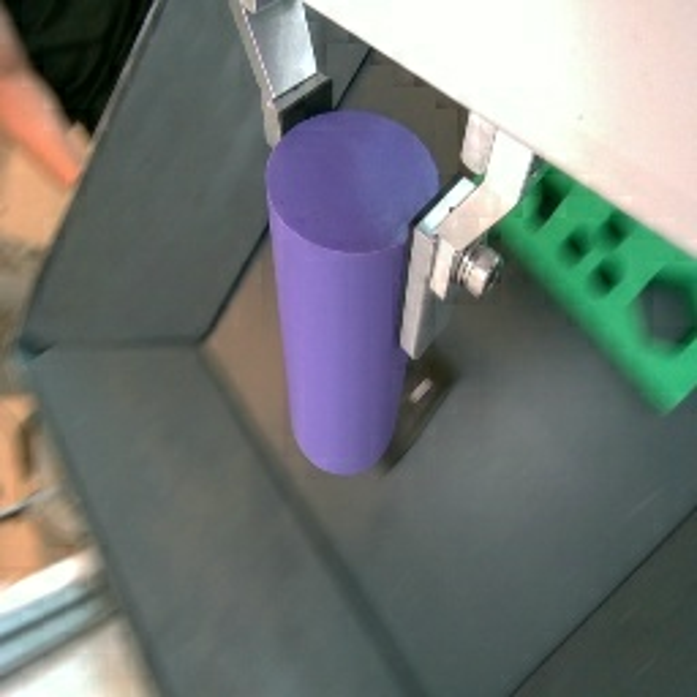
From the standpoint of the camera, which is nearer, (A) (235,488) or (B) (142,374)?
(A) (235,488)

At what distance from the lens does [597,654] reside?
381 millimetres

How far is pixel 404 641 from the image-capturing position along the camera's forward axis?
48.1cm

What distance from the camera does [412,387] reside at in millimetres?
479

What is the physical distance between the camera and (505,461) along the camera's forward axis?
0.443 m

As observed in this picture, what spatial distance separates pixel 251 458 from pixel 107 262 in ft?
0.891

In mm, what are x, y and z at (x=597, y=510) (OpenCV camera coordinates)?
(248, 117, 406)

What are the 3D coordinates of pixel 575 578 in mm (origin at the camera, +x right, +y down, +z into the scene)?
(230, 169, 412)

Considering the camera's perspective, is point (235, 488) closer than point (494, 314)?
No

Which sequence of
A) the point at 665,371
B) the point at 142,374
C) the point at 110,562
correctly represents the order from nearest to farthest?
the point at 665,371 → the point at 110,562 → the point at 142,374

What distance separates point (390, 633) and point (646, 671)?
0.244m

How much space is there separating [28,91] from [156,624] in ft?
2.600

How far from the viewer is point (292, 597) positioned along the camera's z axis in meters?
0.490

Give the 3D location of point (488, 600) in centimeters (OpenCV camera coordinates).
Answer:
(15.6, 19.9, 44.5)

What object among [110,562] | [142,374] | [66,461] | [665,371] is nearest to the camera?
[665,371]

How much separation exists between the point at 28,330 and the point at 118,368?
0.406 ft

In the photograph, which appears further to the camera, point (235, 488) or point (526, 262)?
point (235, 488)

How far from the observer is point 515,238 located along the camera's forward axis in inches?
15.99

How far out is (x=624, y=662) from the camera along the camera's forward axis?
0.361 metres

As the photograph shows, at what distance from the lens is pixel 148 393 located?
57.4 cm

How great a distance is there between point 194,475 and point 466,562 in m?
0.334

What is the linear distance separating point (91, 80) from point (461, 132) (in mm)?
811

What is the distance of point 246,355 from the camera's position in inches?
23.09
